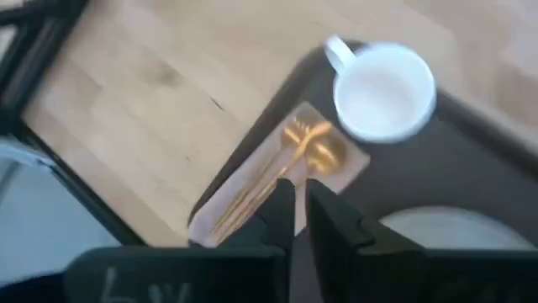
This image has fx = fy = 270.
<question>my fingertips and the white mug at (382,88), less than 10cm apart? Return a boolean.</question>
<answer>False</answer>
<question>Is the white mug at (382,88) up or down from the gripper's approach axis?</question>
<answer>Up</answer>
